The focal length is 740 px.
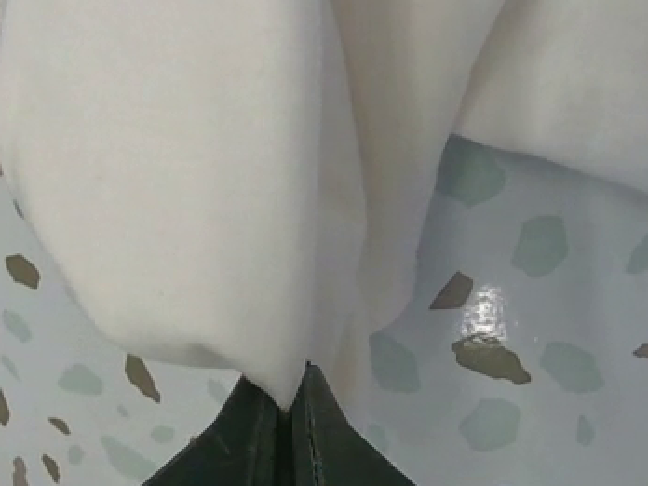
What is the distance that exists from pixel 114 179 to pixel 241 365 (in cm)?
3.7

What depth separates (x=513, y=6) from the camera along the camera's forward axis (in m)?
0.151

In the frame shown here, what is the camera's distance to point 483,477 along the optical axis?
202mm

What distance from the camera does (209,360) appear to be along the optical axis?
12.0 centimetres

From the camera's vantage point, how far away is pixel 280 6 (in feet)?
0.358

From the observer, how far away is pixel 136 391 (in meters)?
0.249

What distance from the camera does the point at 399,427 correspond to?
208 millimetres

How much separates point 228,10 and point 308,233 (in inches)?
1.41

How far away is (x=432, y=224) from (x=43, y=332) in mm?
153

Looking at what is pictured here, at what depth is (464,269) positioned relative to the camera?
0.606 ft

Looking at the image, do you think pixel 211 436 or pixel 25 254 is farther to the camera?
pixel 25 254

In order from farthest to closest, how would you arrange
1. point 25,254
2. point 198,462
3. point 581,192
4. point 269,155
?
point 25,254 > point 581,192 > point 269,155 > point 198,462

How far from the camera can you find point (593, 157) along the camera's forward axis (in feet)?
0.519

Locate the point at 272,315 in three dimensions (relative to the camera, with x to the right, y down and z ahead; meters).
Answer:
(-0.008, 0.012, 0.116)

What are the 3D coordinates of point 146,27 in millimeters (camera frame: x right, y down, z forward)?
(-28, -34, 116)

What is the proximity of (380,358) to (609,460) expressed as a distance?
6.4cm

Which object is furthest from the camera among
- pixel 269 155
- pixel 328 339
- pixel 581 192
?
pixel 581 192

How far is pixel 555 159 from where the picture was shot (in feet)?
0.528

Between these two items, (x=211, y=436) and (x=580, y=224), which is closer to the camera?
(x=211, y=436)

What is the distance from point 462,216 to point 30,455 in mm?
210

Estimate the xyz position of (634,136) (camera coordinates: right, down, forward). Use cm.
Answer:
(6.4, -2.2, 15.5)

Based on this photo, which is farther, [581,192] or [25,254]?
[25,254]

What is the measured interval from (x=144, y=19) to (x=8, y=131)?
3.4 cm
